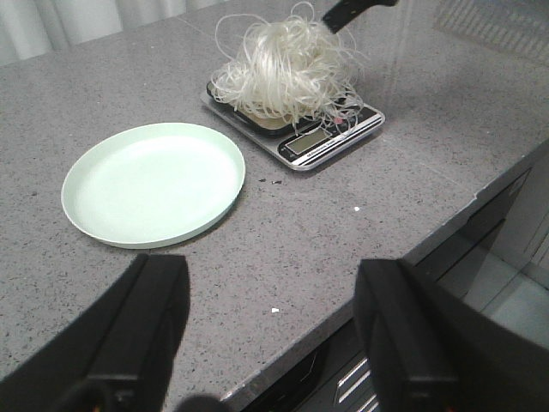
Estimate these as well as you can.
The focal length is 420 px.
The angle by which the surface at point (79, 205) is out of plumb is 60 deg.
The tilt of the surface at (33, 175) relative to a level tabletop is 0 deg.
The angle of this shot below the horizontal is 46 deg.
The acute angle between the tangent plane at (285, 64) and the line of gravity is 50 deg.
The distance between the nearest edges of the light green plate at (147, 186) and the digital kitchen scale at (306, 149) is 21 mm.
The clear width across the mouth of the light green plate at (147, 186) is 175 mm.
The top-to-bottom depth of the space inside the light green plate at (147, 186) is 16 mm.
